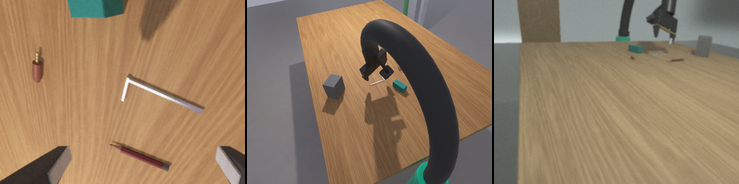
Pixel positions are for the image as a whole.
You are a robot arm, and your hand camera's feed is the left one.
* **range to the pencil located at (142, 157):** 8.0 inches
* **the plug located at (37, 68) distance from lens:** 7.8 inches
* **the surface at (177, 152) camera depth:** 7.2 inches
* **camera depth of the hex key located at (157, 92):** 5.8 inches
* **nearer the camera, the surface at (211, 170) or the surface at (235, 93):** the surface at (235, 93)
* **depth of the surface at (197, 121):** 5.9 inches
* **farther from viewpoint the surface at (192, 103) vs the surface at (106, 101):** the surface at (106, 101)
